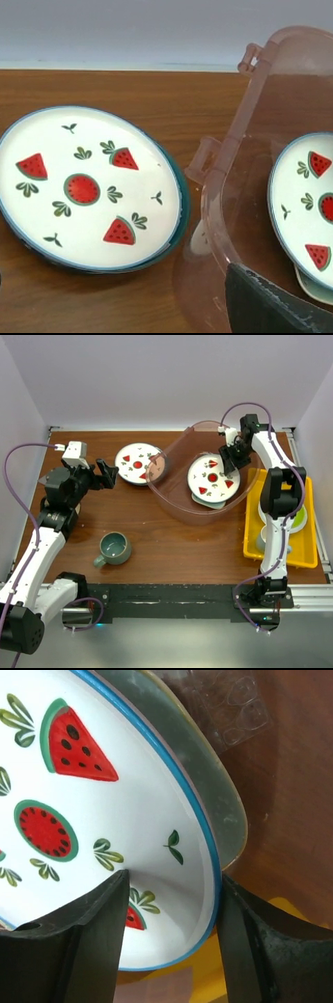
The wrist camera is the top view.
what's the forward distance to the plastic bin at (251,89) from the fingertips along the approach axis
Approximately 0.272 m

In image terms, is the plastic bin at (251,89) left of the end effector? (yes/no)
No

